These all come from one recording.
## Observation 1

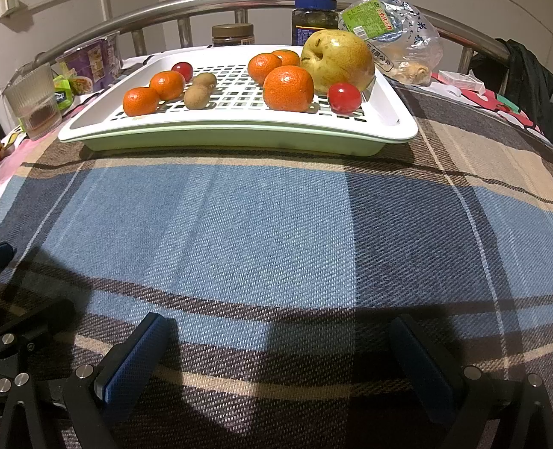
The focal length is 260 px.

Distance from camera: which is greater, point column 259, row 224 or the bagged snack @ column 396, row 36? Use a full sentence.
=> Seen from the camera, of point column 259, row 224 and the bagged snack @ column 396, row 36 the further one is the bagged snack @ column 396, row 36.
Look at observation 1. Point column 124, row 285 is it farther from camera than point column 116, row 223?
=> no
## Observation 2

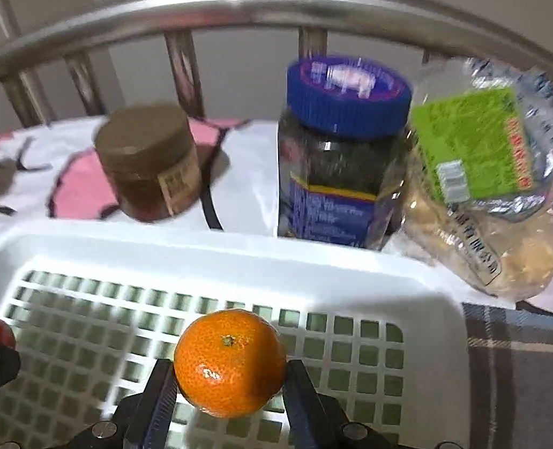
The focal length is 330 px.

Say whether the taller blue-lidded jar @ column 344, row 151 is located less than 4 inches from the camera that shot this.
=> no
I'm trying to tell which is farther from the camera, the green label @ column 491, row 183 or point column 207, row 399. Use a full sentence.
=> Of the green label @ column 491, row 183 and point column 207, row 399, the one sitting further away is the green label @ column 491, row 183.
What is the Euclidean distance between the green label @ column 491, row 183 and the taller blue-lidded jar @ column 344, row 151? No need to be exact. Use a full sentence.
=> The green label @ column 491, row 183 and the taller blue-lidded jar @ column 344, row 151 sit about 4 inches from each other.
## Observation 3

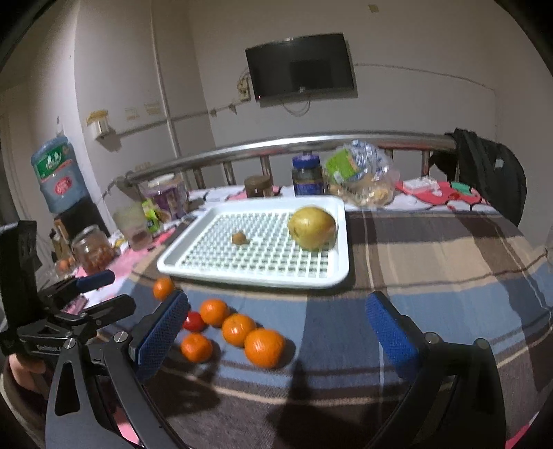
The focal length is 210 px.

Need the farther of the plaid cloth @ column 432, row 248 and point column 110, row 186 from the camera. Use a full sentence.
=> Of the plaid cloth @ column 432, row 248 and point column 110, row 186, the one farther from the camera is point column 110, row 186.
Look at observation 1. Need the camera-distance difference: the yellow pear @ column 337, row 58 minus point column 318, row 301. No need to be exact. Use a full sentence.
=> From the viewpoint, the yellow pear @ column 337, row 58 is farther than point column 318, row 301 by approximately 3 inches.
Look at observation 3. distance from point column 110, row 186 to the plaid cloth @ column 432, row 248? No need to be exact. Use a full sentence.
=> The actual distance between point column 110, row 186 and the plaid cloth @ column 432, row 248 is close to 51 inches.
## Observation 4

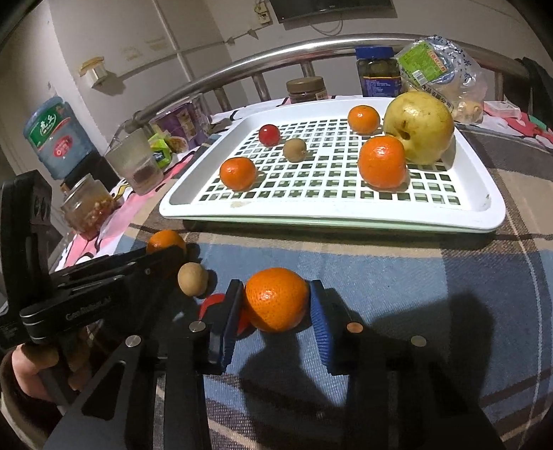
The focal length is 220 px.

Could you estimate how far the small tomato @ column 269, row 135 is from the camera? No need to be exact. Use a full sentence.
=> From the viewpoint of this photo, the small tomato @ column 269, row 135 is 10 inches away.
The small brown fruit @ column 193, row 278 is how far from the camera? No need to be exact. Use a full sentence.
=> Seen from the camera, the small brown fruit @ column 193, row 278 lies at a depth of 6 inches.
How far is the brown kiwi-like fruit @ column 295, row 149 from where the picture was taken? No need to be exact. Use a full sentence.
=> Relative to the camera, the brown kiwi-like fruit @ column 295, row 149 sits at a depth of 9 inches.
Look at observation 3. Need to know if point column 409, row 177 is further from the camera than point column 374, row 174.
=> yes
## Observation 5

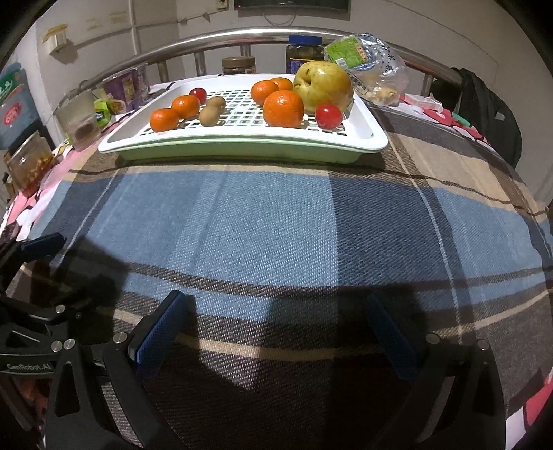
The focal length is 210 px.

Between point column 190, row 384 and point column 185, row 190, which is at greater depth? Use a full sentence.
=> Comparing point column 185, row 190 and point column 190, row 384, the more distant object is point column 185, row 190.
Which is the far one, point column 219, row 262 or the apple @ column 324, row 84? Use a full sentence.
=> Comparing the apple @ column 324, row 84 and point column 219, row 262, the more distant object is the apple @ column 324, row 84.
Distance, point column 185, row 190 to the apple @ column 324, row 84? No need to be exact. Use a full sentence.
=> The distance from point column 185, row 190 to the apple @ column 324, row 84 is 7 inches.
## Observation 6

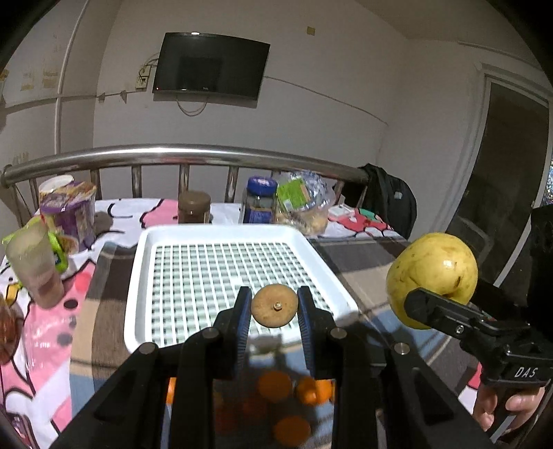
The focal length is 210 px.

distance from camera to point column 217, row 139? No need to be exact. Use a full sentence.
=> The distance from the camera to point column 217, row 139 is 57 inches.
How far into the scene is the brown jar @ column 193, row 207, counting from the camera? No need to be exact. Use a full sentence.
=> The depth of the brown jar @ column 193, row 207 is 16 inches.
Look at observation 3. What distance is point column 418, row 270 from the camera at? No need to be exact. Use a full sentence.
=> Seen from the camera, point column 418, row 270 lies at a depth of 10 inches.
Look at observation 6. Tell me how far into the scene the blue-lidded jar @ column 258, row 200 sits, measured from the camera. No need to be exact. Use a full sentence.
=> From the lens, the blue-lidded jar @ column 258, row 200 is about 17 inches away.
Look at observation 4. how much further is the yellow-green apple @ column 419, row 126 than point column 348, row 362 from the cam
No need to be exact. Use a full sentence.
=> Along the viewing axis, the yellow-green apple @ column 419, row 126 lies beyond point column 348, row 362 by 3 inches.
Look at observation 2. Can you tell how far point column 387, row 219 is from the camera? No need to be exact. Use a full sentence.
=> Seen from the camera, point column 387, row 219 lies at a depth of 7 inches.
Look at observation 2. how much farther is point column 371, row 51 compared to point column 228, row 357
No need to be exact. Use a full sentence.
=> The depth offset of point column 371, row 51 relative to point column 228, row 357 is 8 inches.
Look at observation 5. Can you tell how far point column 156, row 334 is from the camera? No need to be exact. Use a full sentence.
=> Point column 156, row 334 lies at roughly 3 inches from the camera.
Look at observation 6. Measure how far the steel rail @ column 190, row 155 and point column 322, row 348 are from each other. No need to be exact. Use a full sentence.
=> Point column 322, row 348 lies at a distance from the steel rail @ column 190, row 155 of about 22 inches.
